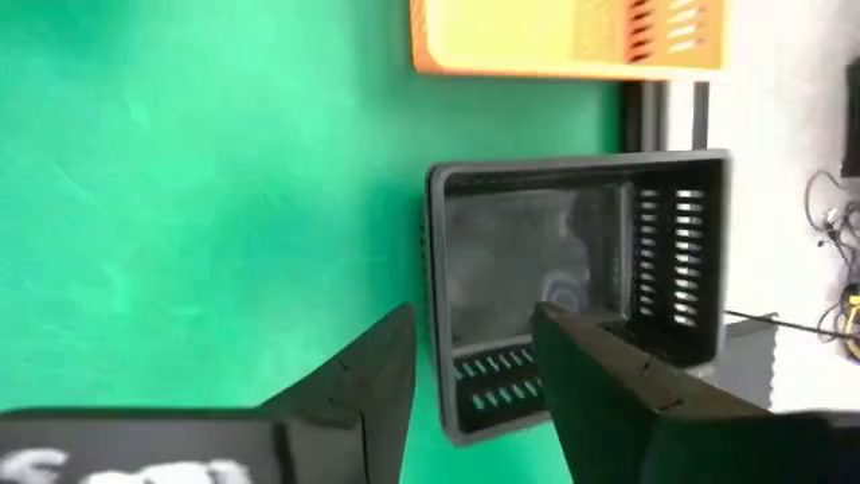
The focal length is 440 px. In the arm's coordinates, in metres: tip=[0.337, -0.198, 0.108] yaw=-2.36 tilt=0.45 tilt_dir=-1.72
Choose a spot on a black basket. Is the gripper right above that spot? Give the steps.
Black basket: pixel (589, 233)
Where the gripper would land: (372, 263)
Offset right in the image ≈ 0.122 m
Offset up in the image ≈ 0.012 m
Image right, in the arm's axes = (cos(yaw), sin(yaw)) = (cos(-2.36), sin(-2.36)) = (-0.710, -0.704)
Image up, in the arm's axes = (-sin(yaw), cos(yaw)) = (0.704, -0.710)
Move = offset right × image right + offset up × image up = 0.122 × (-0.710, -0.704) + 0.012 × (0.704, -0.710) = (-0.078, -0.094) m
Goal = tip + move = (0.337, -0.198) + (-0.078, -0.094) = (0.259, -0.292) m
Length of the move = √((-0.078)² + (-0.094)²) = 0.122 m
Lined up (within 0.02 m)? 0.122 ≥ 0.02, so no
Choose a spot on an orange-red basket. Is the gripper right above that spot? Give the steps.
Orange-red basket: pixel (605, 39)
Where the gripper would land: (372, 263)
Offset right in the image ≈ 0.125 m
Offset up in the image ≈ 0.118 m
Image right, in the arm's axes = (cos(yaw), sin(yaw)) = (cos(-2.36), sin(-2.36)) = (-0.710, -0.704)
Image up, in the arm's axes = (-sin(yaw), cos(yaw)) = (0.704, -0.710)
Move = offset right × image right + offset up × image up = 0.125 × (-0.710, -0.704) + 0.118 × (0.704, -0.710) = (-0.006, -0.172) m
Goal = tip + move = (0.337, -0.198) + (-0.006, -0.172) = (0.331, -0.370) m
Length of the move = √((-0.006)² + (-0.172)²) = 0.172 m
Lined up (within 0.02 m)? 0.172 ≥ 0.02, so no
